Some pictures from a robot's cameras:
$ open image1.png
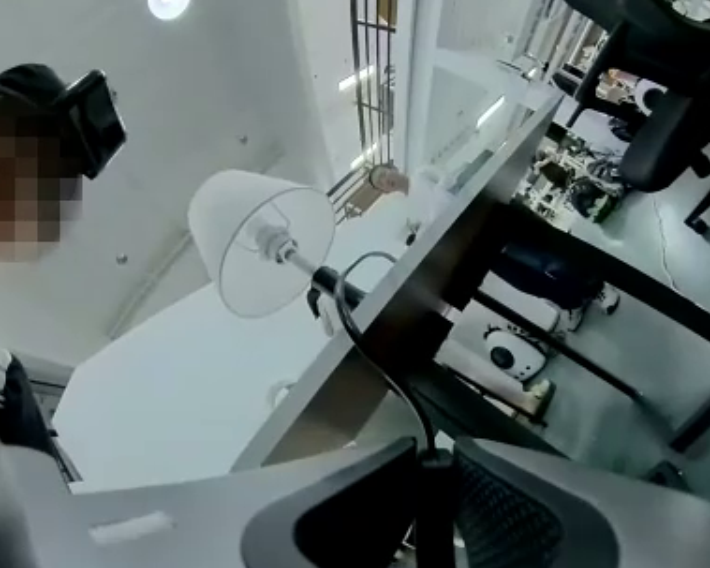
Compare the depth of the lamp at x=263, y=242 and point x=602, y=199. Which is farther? point x=602, y=199
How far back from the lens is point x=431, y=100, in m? 3.19 m
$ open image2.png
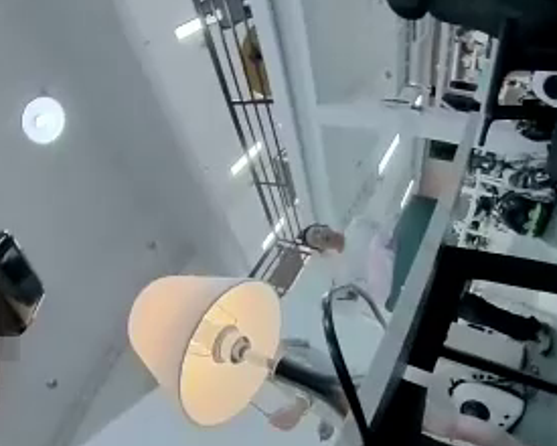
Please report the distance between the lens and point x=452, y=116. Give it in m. 2.66 m
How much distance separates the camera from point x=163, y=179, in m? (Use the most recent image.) 5.64 m
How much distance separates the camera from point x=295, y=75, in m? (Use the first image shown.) 4.40 m
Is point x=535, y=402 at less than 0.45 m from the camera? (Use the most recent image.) nope
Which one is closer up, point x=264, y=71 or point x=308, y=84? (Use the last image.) point x=308, y=84
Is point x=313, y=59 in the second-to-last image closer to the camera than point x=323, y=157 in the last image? nope
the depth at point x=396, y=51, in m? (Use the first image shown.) 2.75 m
